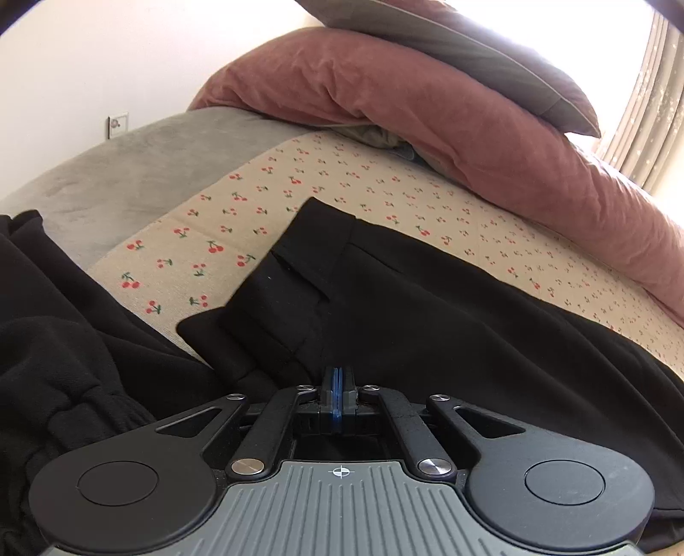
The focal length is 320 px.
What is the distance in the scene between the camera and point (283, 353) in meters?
0.14

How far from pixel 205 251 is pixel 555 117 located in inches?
24.14

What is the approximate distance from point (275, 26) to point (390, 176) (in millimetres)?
1454

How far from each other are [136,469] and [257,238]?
230mm

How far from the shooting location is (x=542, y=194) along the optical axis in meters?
0.41

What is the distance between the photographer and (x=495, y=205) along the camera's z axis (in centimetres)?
47.0

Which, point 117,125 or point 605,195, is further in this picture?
point 117,125

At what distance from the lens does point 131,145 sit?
0.32 metres

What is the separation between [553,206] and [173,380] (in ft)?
1.76

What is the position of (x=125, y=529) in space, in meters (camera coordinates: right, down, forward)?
(-0.038, 0.041, 0.035)

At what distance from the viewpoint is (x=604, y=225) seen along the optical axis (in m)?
0.40

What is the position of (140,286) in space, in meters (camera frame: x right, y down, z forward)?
(-0.142, -0.007, 0.192)

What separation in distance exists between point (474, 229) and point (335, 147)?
24.1cm

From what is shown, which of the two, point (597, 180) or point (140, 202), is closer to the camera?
point (140, 202)

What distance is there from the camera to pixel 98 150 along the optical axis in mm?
291

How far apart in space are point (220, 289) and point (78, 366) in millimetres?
129

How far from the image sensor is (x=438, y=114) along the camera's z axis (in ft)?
1.33

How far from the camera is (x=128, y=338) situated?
0.468 feet

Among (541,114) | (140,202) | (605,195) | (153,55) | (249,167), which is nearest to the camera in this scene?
(140,202)

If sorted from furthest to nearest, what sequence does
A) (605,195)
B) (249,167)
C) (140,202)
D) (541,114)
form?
(541,114) → (605,195) → (249,167) → (140,202)

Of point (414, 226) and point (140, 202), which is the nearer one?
point (140, 202)

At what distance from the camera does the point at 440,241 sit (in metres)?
0.33

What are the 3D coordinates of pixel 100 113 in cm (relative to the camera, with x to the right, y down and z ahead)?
(-77.7, -58.7, 67.2)
